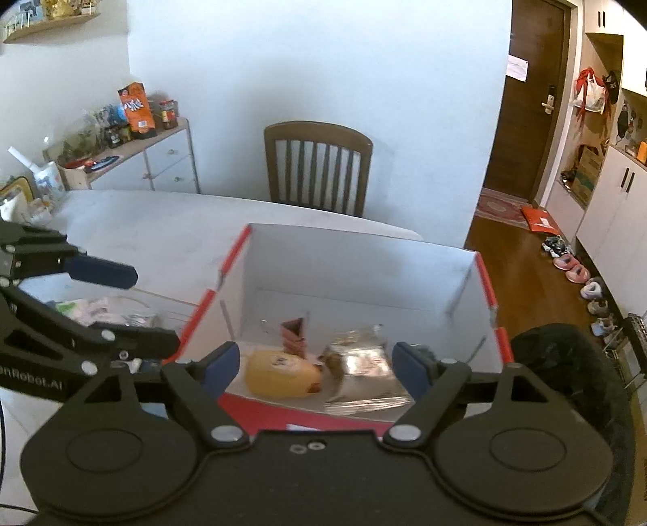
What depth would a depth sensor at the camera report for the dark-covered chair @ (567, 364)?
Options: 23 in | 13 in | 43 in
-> 13 in
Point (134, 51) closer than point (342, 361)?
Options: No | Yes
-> No
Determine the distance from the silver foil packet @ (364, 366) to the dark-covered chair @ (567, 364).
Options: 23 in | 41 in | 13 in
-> 13 in
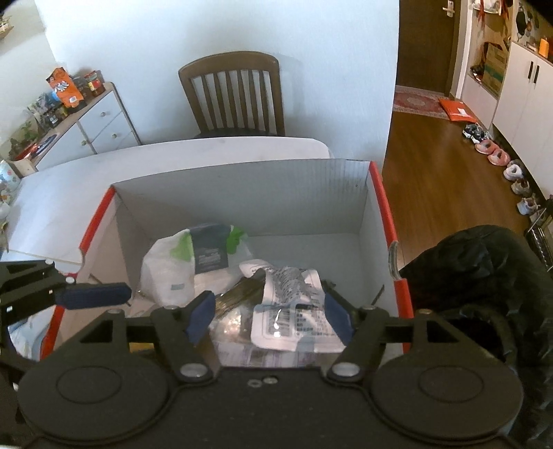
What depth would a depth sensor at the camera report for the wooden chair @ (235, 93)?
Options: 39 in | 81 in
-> 39 in
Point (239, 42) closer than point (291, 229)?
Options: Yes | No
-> No
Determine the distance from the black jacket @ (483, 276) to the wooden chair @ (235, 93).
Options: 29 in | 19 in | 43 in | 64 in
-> 43 in
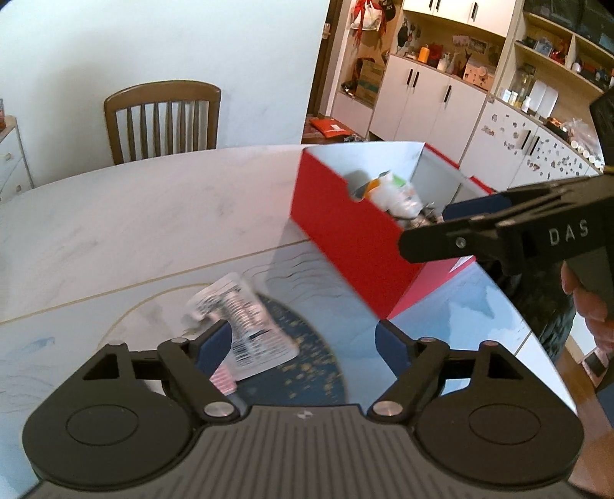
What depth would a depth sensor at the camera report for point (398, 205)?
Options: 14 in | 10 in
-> 14 in
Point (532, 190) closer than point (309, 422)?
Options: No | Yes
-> No
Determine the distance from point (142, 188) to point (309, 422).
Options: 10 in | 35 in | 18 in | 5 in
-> 18 in
